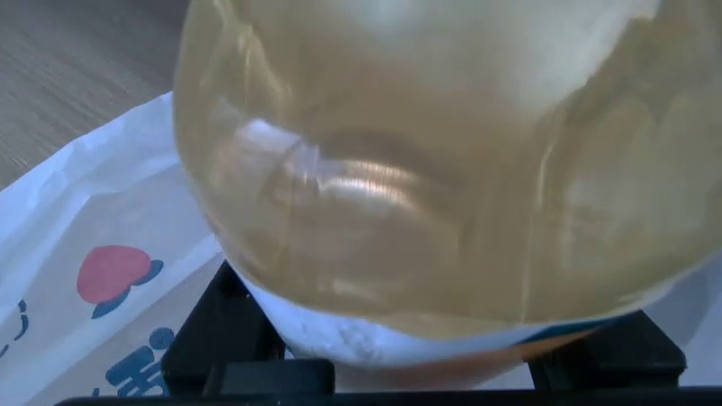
Query: From the point at (120, 301), how far is the point at (128, 279), in centimeters? No need to be exact.
Result: 1 cm
Query: Measure the point at (112, 284) to the point at (192, 248), straight line. (Unit: centimeters) No need to be exact.
Result: 3 cm
Query: Distance of the point at (116, 374) relative to the point at (80, 318), in centimeters? No need to be exact.
Result: 3 cm
